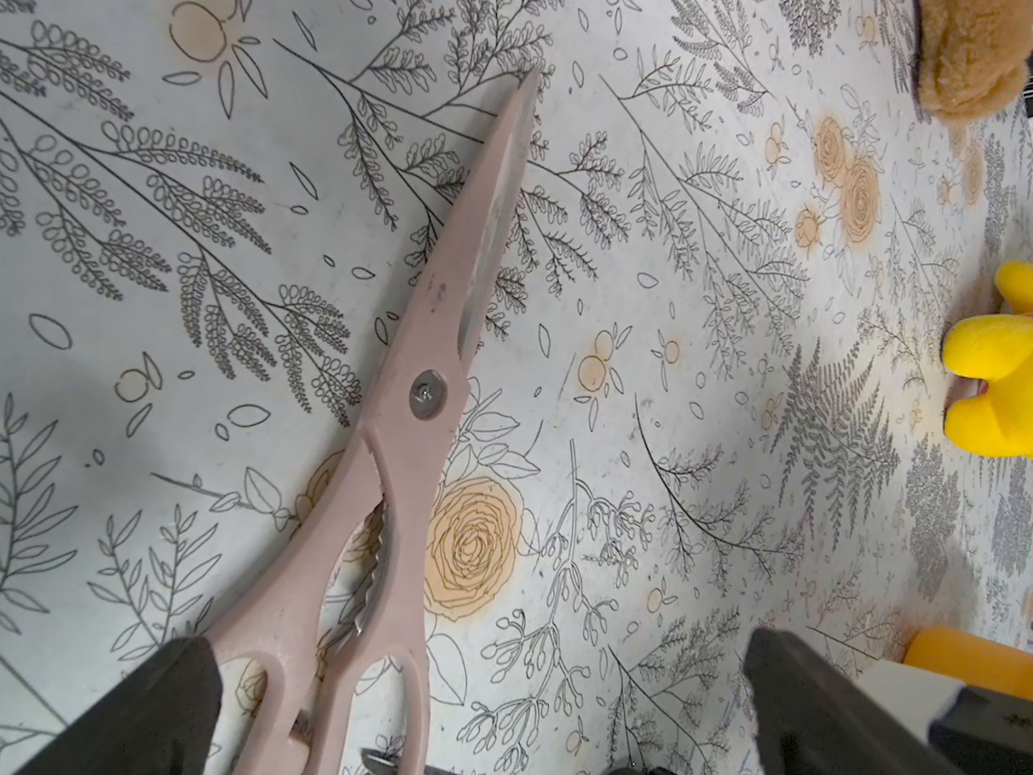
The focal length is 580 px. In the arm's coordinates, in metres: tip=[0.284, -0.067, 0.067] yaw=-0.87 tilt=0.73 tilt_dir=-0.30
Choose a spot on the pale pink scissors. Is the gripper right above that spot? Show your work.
Pale pink scissors: at (406, 426)
Going straight down, the gripper lands at: (337, 540)
Offset right in the image ~ 0.017 m
Offset up in the image ~ 0.023 m
Image right, in the arm's axes = (cos(yaw), sin(yaw)) = (cos(-0.87), sin(-0.87)) = (0.645, -0.764)
Image up, in the arm's axes = (-sin(yaw), cos(yaw)) = (0.764, 0.645)
Move = offset right * image right + offset up * image up = 0.017 * (0.645, -0.764) + 0.023 * (0.764, 0.645) = (0.029, 0.002) m
Goal = tip + move = (0.284, -0.067) + (0.029, 0.002) = (0.313, -0.065) m
Distance to move = sqrt(0.029**2 + 0.002**2) = 0.029 m
Lined up (within 0.02 m)? 0.029 >= 0.02, so no
